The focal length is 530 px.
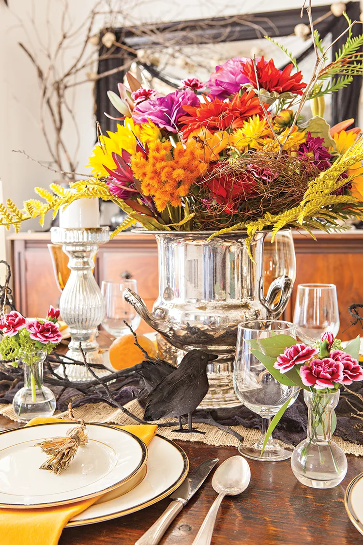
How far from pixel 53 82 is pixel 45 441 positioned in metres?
2.63

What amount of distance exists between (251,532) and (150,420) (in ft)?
0.83

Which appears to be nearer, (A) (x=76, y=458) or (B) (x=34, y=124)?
(A) (x=76, y=458)

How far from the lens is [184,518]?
0.50 metres

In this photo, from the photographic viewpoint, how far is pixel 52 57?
287 centimetres

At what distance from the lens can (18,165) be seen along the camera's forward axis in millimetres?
2785

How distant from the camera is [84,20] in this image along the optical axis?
2.80 metres

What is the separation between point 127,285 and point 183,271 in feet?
1.05

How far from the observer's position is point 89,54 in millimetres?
2828

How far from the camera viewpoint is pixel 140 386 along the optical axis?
843mm

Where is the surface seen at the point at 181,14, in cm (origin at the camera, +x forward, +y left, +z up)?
(270, 0, 132)

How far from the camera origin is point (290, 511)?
0.52m

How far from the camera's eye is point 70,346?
100 centimetres

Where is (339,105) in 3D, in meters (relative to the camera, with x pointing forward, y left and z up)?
(2.59, -0.77, 0.81)

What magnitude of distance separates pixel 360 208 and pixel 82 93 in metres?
2.37

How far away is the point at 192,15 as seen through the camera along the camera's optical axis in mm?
2689

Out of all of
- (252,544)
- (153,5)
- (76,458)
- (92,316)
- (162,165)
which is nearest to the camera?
(252,544)

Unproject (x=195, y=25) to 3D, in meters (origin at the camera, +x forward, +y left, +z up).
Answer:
(2.68, -0.07, 1.25)

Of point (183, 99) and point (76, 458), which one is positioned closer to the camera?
point (76, 458)

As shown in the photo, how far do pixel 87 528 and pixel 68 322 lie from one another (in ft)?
1.80

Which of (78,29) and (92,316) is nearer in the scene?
(92,316)

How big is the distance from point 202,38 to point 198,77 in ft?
0.63

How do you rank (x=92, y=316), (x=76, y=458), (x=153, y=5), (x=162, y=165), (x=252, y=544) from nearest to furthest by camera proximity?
(x=252, y=544)
(x=76, y=458)
(x=162, y=165)
(x=92, y=316)
(x=153, y=5)
